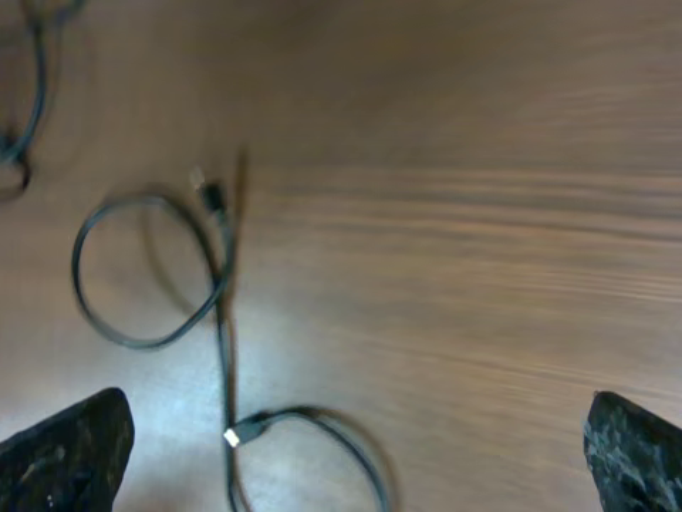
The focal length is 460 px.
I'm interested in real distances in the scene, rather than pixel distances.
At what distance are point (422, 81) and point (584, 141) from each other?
0.299ft

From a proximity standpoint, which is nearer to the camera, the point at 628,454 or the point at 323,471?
the point at 628,454

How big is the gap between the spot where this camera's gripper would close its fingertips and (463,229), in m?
0.171

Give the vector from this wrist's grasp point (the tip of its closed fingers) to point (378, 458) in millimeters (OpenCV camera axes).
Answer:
(19, 89, 186)

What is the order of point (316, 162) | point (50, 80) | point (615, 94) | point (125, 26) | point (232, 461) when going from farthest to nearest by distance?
point (50, 80), point (125, 26), point (232, 461), point (316, 162), point (615, 94)

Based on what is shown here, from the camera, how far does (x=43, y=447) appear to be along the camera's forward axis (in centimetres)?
7.2

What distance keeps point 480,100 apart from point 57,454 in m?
0.231

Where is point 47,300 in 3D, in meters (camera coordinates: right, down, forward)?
(-0.287, 0.044, 0.461)

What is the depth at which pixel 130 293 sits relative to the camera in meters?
0.394

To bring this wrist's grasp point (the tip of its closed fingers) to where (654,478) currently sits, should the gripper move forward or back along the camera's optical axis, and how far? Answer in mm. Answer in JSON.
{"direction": "back", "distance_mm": 22}

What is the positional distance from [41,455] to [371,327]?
217mm

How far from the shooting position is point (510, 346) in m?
0.237

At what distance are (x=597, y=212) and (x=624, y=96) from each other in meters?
0.054

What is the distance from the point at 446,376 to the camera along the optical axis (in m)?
0.256

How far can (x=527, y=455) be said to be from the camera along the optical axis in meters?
0.235

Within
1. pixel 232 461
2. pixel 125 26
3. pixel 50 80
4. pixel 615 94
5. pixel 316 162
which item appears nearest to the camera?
pixel 615 94

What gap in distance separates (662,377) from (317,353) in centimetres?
18.8

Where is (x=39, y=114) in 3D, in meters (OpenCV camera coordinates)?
(-0.290, -0.136, 0.452)

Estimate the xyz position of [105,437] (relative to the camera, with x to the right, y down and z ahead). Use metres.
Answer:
(-0.044, 0.034, 0.088)

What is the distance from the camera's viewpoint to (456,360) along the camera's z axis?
0.252 metres

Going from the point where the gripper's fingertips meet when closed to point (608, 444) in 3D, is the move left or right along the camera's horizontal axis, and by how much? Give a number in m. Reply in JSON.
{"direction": "right", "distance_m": 0.047}

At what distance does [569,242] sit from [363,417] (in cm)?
15.8

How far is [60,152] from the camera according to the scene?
1.431 feet

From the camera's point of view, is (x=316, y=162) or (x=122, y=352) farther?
(x=122, y=352)

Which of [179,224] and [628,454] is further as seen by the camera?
[179,224]

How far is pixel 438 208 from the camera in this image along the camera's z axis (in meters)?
0.253

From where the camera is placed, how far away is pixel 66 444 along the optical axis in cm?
7.7
